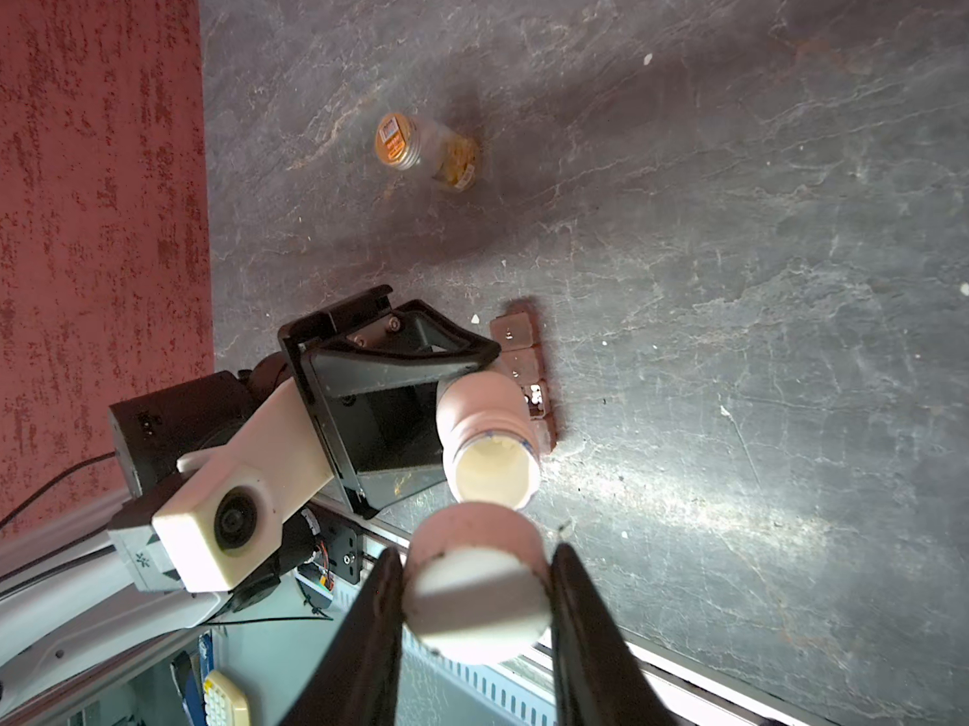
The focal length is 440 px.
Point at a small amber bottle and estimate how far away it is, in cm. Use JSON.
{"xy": [417, 143], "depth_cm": 34.3}
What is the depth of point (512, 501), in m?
0.128
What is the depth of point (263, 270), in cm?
62.1
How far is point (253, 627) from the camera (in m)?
0.699
